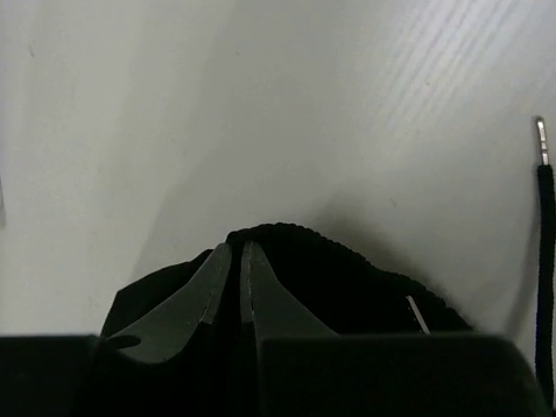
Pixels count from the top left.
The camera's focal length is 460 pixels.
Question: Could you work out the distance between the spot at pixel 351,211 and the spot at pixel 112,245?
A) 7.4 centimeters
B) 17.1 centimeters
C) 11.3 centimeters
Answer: B)

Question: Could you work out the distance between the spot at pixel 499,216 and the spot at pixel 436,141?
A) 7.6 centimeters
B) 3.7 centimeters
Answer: B)

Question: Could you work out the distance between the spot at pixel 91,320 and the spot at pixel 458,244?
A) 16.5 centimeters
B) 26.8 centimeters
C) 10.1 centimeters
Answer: B)

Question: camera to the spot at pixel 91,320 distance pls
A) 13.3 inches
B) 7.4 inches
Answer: A)

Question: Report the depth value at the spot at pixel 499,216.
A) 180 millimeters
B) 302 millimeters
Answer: A)

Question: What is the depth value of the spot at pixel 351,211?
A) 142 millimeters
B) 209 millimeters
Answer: B)

